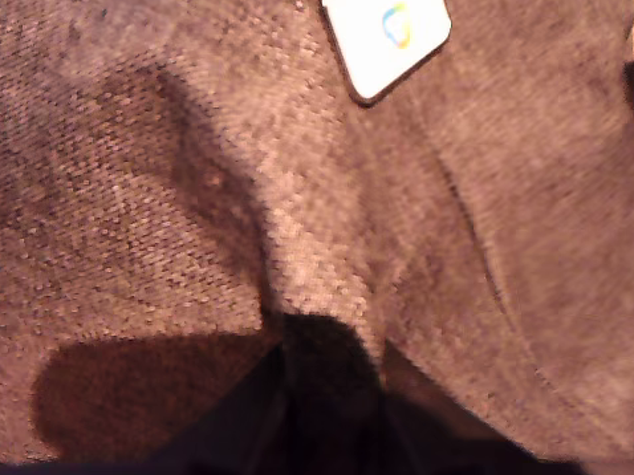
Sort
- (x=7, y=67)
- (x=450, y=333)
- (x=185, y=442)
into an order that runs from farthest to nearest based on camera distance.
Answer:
(x=450, y=333)
(x=7, y=67)
(x=185, y=442)

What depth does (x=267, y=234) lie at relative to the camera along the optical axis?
0.378 ft

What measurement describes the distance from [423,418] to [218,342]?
0.053 metres

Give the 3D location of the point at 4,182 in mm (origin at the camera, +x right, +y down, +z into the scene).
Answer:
(-65, -11, 124)

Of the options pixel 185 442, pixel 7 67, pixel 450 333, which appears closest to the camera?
pixel 185 442

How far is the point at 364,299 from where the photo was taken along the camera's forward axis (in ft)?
0.383

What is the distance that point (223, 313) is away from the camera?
0.127m

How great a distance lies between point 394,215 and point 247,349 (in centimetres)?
4.6

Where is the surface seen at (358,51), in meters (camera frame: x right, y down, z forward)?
(0.009, -0.042, 0.133)

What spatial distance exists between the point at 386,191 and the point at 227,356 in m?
0.051

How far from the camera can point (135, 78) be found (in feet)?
0.374

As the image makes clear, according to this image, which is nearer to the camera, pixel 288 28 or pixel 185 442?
pixel 185 442

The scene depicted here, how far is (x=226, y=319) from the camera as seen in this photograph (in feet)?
0.416

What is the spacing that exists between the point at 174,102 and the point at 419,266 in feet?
0.242

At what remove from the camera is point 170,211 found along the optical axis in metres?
0.125

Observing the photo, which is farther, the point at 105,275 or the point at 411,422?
the point at 105,275

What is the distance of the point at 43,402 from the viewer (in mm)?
139

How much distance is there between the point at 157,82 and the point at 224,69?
0.52 inches

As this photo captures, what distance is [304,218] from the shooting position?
116 millimetres

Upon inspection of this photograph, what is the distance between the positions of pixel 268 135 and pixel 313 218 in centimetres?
1.8

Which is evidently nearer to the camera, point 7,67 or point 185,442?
point 185,442

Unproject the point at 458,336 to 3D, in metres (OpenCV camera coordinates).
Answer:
(0.039, 0.027, 0.167)

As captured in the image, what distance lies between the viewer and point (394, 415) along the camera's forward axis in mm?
95
